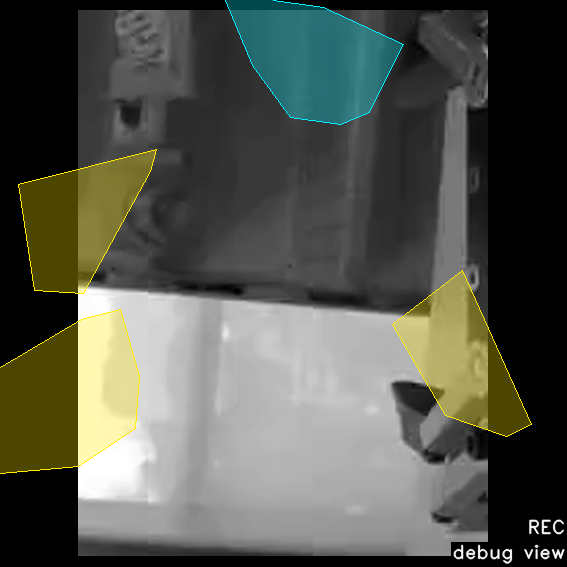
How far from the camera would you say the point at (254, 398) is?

approx. 1.75 m

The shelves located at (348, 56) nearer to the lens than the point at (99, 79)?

yep

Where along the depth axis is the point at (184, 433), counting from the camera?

approx. 1.74 m

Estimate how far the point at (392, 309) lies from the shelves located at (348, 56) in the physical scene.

approx. 0.49 m

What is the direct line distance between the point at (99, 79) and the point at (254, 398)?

approx. 0.87 m

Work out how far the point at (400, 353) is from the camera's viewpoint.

approx. 1.79 m

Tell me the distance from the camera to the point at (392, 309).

approx. 1.09 m

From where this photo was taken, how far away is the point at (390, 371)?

approx. 1.80 m

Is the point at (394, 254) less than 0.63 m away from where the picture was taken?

nope

